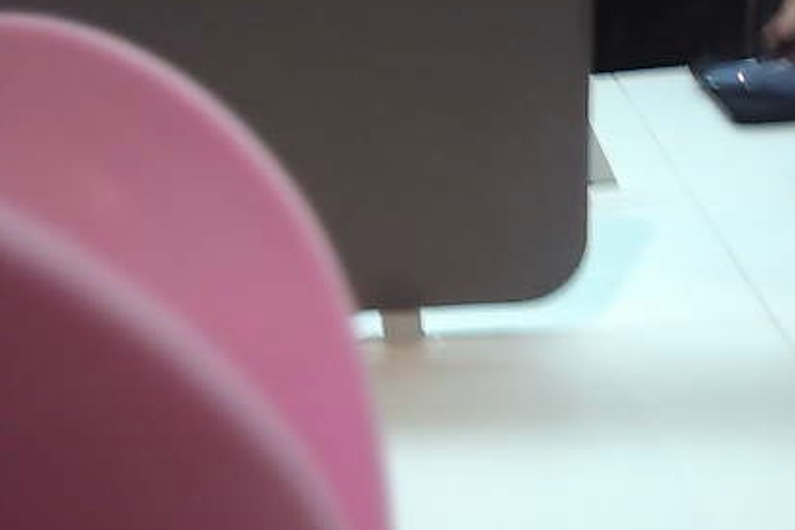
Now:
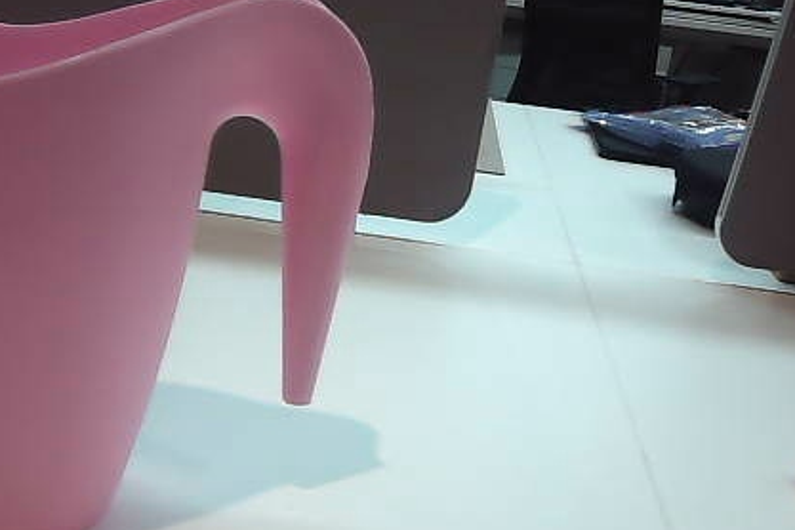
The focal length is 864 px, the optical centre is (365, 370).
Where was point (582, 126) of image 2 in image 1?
[695, 86]
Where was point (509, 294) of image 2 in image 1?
[693, 414]
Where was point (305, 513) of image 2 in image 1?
out of view
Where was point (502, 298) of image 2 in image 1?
[683, 426]
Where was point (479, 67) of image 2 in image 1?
[577, 62]
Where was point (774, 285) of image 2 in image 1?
out of view
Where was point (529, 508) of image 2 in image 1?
out of view
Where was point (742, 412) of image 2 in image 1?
out of view
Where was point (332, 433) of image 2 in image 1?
out of view
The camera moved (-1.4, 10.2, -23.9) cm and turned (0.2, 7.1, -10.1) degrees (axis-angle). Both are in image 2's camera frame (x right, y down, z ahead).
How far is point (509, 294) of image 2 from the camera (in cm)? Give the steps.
Match in image 1: (693, 414)
Lens distortion: small
Without the rotation = (693, 414) rotated by (-0.2, -7.1, 10.1) degrees = (564, 461)
Parallax in y = 461 - 294 = 167 px
Pixels from centre = 461 - 370 = 91 px
Depth = (focal length * move down - pixels from centre * move ahead) / parallax = (864 * 10.2 - 91 * (-23.9)) / 167 = (8812.8 - (-2174.9)) / 167 = 10987.7 / 167 = 65.8 cm
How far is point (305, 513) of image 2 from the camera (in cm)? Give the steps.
Match in image 1: out of view, so can't triangulate
Estimated depth: about 39.1 cm
